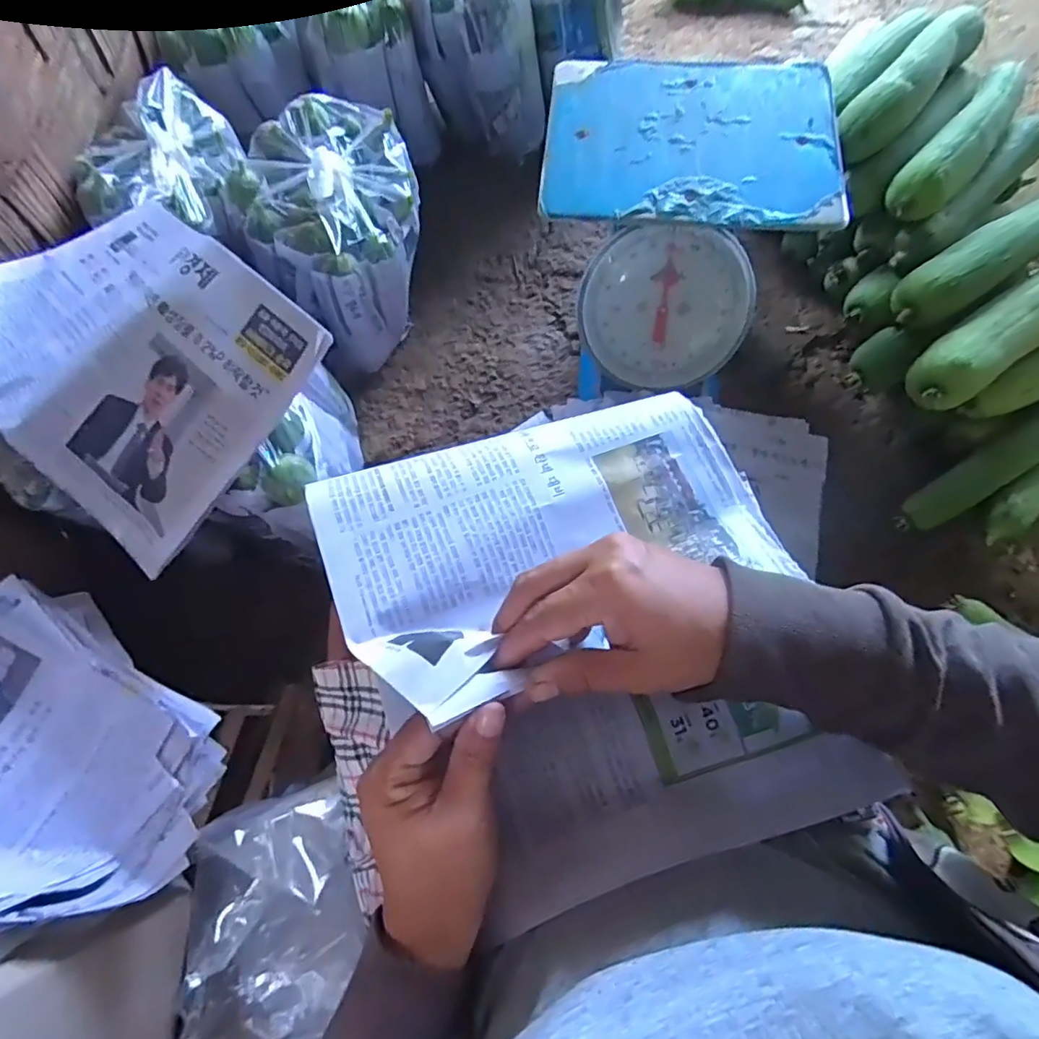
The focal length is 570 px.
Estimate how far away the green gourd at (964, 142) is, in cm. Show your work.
Edge pixels: (1025, 66), (889, 214)
Actual span: about 23.7 cm
Span in pixels = sqrt((1025 - 889)^2 + (214 - 66)^2) = 201 px
Distance from the camera = focal length * actual span / span in pixels = 570 * 23.7 / 201 = 67.2 cm
